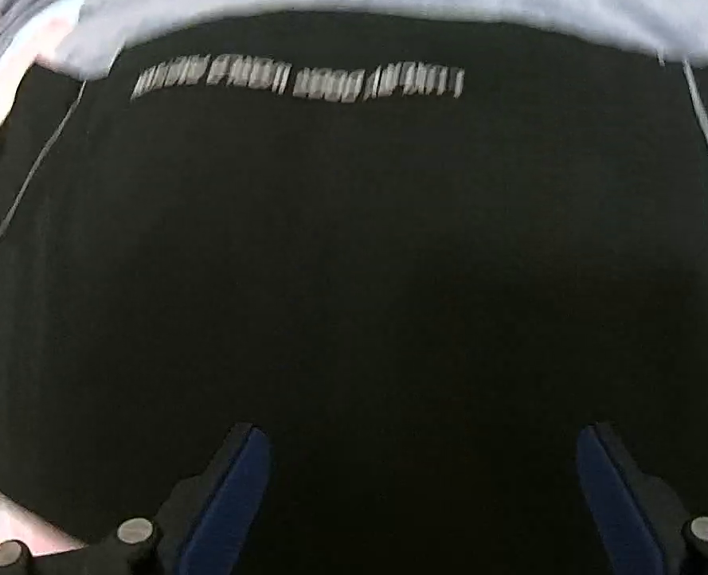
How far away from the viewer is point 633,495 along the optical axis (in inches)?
3.09

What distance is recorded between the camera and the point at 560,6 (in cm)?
27.1

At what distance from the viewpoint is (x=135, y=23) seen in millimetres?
414

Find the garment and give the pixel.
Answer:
(346, 294)

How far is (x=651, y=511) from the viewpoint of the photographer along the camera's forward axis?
0.07 metres

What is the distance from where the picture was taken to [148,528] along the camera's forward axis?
0.07 metres

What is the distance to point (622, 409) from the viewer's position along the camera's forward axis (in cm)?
15.6
